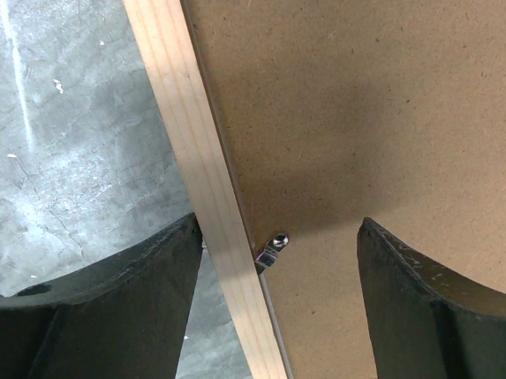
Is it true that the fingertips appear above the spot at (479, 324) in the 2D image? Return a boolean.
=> True.
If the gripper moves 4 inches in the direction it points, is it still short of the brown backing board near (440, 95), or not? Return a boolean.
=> false
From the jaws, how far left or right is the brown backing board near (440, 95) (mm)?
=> Just about 66 millimeters to the right.
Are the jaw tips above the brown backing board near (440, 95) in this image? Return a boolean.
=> False.
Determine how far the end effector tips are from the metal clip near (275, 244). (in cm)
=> The fingertips are 1.7 centimeters from the metal clip near (275, 244).
